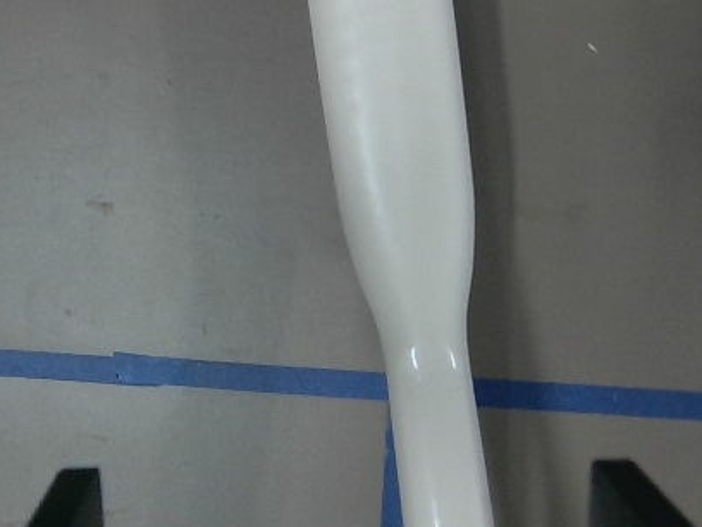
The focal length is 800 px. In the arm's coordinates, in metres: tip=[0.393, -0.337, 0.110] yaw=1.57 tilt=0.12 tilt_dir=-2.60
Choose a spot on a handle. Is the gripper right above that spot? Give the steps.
Handle: pixel (393, 124)
Where the gripper would land: (344, 362)
Offset right in the image ≈ 0.015 m
Offset up in the image ≈ 0.076 m
Image right, in the arm's axes = (cos(yaw), sin(yaw)) = (cos(1.57), sin(1.57)) = (0.001, 1.000)
Image up, in the arm's axes = (-sin(yaw), cos(yaw)) = (-1.000, 0.001)
Move = offset right × image right + offset up × image up = 0.015 × (0.001, 1.000) + 0.076 × (-1.000, 0.001) = (-0.076, 0.015) m
Goal = tip + move = (0.393, -0.337) + (-0.076, 0.015) = (0.317, -0.322) m
Length of the move = √((-0.076)² + 0.015²) = 0.077 m
Lined up (within 0.02 m)? 0.077 ≥ 0.02, so no
